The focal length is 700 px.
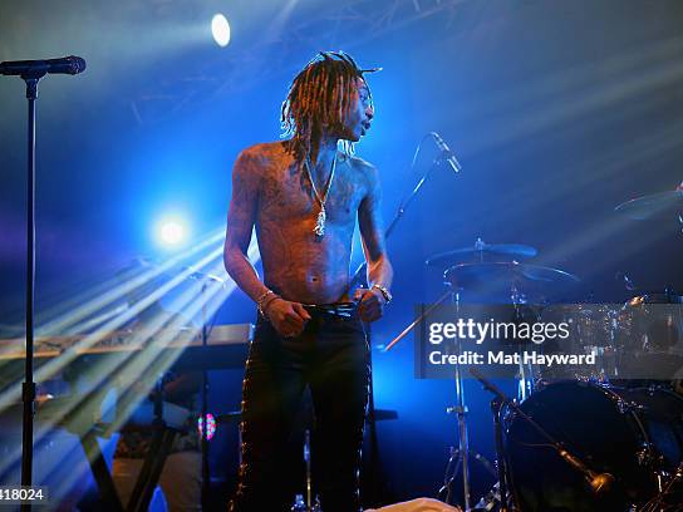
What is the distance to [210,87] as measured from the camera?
7871 millimetres

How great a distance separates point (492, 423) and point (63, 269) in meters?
5.05

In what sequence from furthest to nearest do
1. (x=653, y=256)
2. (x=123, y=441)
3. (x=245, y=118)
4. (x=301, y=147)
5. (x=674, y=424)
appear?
(x=245, y=118)
(x=653, y=256)
(x=123, y=441)
(x=674, y=424)
(x=301, y=147)

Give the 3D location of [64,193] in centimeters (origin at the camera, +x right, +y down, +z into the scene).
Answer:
(-313, -70, 795)

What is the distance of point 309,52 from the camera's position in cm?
748

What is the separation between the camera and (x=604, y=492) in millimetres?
4132

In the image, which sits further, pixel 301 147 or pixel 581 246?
pixel 581 246

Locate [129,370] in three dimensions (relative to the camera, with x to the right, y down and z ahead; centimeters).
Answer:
(-139, 75, 462)

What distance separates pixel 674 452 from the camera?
14.3 feet

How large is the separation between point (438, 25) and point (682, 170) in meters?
2.78

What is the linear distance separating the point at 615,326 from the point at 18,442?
16.5 ft

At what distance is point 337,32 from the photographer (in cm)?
730

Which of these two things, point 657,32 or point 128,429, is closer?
point 128,429

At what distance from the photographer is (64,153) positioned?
7798 mm

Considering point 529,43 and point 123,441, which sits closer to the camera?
point 123,441

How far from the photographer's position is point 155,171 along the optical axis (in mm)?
8113

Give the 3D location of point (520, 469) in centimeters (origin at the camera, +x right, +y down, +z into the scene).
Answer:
(125, 150, 490)

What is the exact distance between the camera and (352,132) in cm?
254

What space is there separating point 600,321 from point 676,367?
0.57 meters

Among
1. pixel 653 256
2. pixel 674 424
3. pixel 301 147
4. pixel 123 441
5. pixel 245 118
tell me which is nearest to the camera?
pixel 301 147

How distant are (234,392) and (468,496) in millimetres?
3108

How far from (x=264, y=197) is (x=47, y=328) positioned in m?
6.02

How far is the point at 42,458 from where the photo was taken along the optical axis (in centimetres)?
594
